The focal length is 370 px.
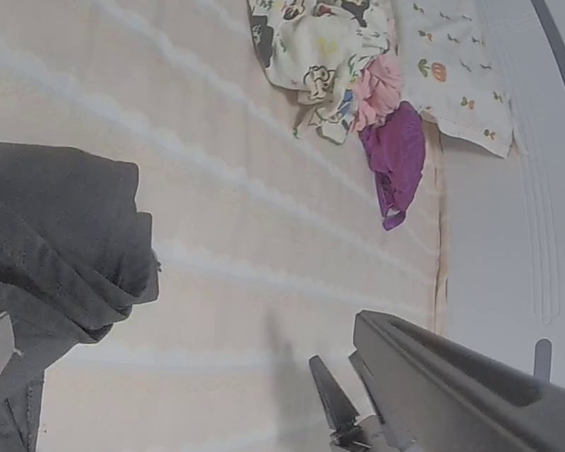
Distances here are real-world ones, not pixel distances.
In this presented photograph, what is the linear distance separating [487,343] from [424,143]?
0.56 m

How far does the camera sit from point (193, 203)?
0.28 m

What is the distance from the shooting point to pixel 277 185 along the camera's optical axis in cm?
37.8

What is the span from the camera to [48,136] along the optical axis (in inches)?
7.06

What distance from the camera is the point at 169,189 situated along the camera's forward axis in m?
0.26

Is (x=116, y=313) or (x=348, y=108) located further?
(x=348, y=108)

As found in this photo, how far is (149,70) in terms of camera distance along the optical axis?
24.1cm

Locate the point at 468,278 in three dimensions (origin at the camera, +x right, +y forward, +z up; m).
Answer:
(0.476, 0.951, -0.146)

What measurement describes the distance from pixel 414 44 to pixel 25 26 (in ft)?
2.83

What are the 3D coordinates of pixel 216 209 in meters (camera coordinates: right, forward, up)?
(-0.053, 0.301, 0.013)

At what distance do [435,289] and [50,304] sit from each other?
0.93 meters

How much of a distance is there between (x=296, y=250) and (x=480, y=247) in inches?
29.27

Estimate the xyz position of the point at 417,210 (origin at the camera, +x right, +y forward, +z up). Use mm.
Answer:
(303, 841, 27)

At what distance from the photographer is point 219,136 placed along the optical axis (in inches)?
12.03

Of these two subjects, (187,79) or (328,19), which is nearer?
(187,79)

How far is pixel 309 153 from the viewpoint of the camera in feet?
1.44

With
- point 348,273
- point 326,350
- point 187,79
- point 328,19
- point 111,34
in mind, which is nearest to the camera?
point 111,34

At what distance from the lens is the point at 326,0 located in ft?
1.21

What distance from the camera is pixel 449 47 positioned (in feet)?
2.90

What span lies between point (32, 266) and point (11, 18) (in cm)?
14.5

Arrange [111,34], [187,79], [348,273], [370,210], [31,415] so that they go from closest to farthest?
[31,415]
[111,34]
[187,79]
[348,273]
[370,210]

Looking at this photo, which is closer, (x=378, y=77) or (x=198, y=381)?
(x=198, y=381)

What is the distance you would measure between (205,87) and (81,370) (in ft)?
0.77
